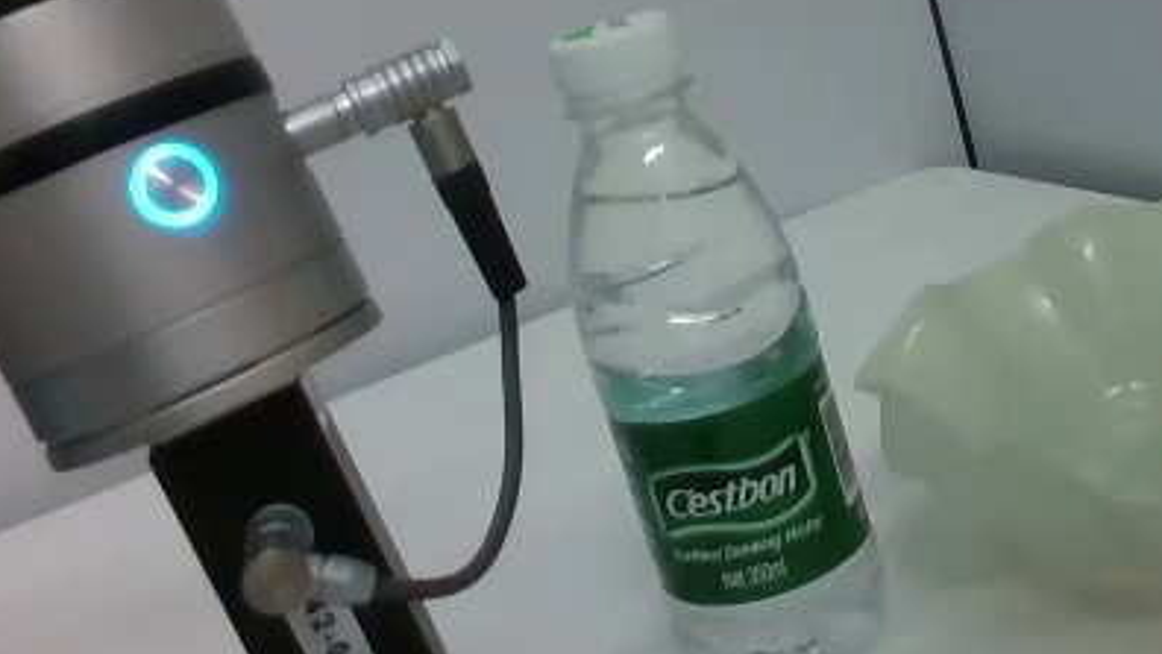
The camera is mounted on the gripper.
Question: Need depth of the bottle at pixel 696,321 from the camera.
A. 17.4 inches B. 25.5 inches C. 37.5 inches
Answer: A

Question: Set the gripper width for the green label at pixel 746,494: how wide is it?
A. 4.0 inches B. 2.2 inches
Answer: B

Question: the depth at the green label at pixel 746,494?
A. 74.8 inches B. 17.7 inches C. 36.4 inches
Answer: B

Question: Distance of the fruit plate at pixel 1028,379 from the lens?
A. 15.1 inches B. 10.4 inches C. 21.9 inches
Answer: C

